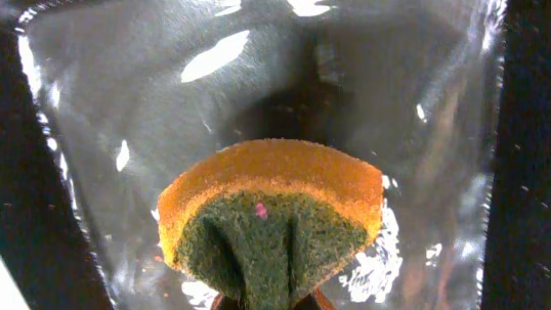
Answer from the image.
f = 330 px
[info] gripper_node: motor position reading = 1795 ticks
> How far is the spot at <299, 113> beyond the spot at <256, 278> as seen from the camera? (in cm) Format: JSON
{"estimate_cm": 6.5}
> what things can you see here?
a folded orange and dark green sponge-like object, a shiny greyish plastic-looking sheet or bag, and a dark surface around it.
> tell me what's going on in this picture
a soft-looking orange and dark green piece is bunched up at the bottom of the view, above a glossy greyish sheet lying on a dark surface.
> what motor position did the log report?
the log reported a motor position of 1795 ticks.
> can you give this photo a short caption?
a pinched orange and green spongy thing over a shiny clear-looking sheet.
> please estimate depth for the spot at <282, 205>
(in cm) Format: JSON
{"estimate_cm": 6.6}
> Which one is more in the foreground, the spot at <44, 164> or the orange-and-green sponge at <270, 206>? Format: JSON
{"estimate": "orange-and-green sponge at <270, 206>"}
